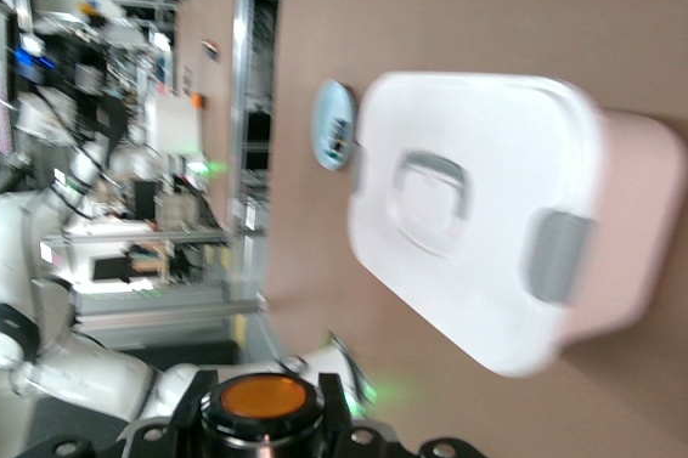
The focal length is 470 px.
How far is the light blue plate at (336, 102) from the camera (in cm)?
97.8
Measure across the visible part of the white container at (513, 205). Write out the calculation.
True size: about 31.6 cm
Edge pixels: (357, 171), (657, 269)
Size in the image = sqrt((657 - 357)^2 + (269 - 171)^2) = 316 px
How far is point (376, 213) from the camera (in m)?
0.553
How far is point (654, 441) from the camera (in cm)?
40.7
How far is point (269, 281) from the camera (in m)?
1.580
